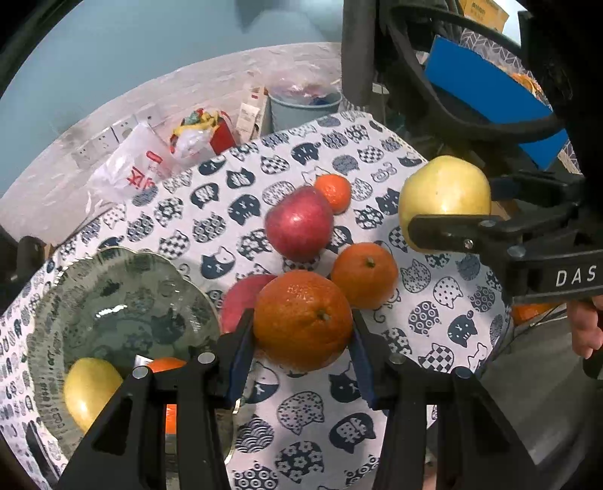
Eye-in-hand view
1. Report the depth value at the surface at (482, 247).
7.4 centimeters.
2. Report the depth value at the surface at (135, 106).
46.1 centimeters.
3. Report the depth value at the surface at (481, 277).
23.0 centimeters.
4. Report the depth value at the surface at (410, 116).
36.4 centimeters.
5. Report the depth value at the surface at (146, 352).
18.3 centimeters.
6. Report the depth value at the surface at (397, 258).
25.3 centimeters.
